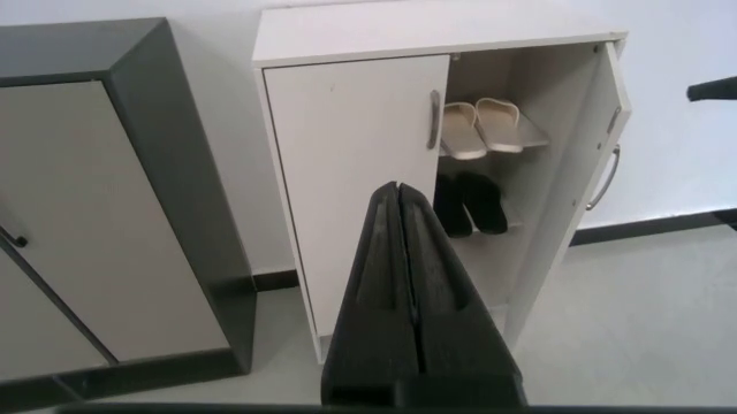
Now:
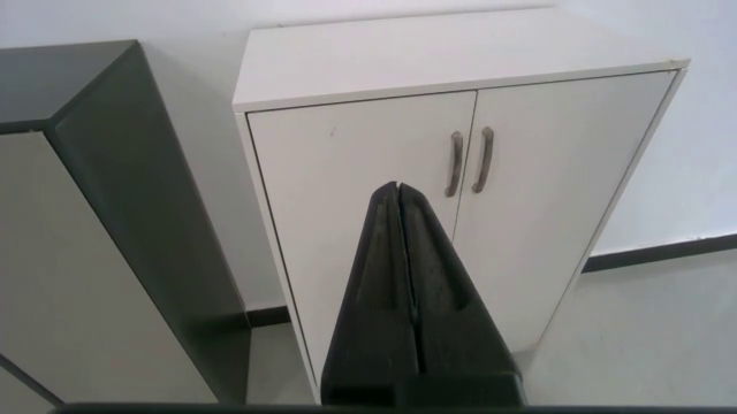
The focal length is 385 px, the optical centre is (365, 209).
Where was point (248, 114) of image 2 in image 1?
[264, 70]
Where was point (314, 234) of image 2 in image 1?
[317, 180]
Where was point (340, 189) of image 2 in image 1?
[339, 139]
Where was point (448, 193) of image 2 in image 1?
[429, 146]
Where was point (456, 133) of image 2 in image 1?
[434, 92]
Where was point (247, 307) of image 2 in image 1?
[253, 271]
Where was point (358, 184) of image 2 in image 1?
[354, 135]
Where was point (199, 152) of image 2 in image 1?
[215, 121]
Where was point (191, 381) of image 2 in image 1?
[206, 323]
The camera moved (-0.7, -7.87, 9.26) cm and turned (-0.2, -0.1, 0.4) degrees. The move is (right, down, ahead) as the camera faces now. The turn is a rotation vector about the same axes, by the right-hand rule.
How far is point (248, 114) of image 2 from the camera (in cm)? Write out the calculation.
Same point in image 1: (264, 70)
Lens distortion: small
With the camera's turn undone = (264, 70) rotated by (0.2, 0.1, -0.4) degrees = (264, 69)
Disparity in y = 69 − 114 = -45 px
Pixels from centre = 69 − 209 = -140 px
Depth = (focal length × move down − pixels from centre × move ahead) / disparity = (385 × (-7.87) − (-140) × 9.26) / (-45) = (-3029.95 − (-1296.4)) / (-45) = -1733.55 / (-45) = 38.5 cm
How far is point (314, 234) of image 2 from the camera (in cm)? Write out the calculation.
Same point in image 1: (317, 180)
Lens distortion: small
With the camera's turn undone = (317, 180) rotated by (0.2, 0.1, -0.4) degrees = (317, 179)
Disparity in y = 179 − 234 = -55 px
Pixels from centre = 179 − 209 = -30 px
Depth = (focal length × move down − pixels from centre × move ahead) / disparity = (385 × (-7.87) − (-30) × 9.26) / (-55) = (-3029.95 − (-277.8)) / (-55) = -2752.15 / (-55) = 50.0 cm
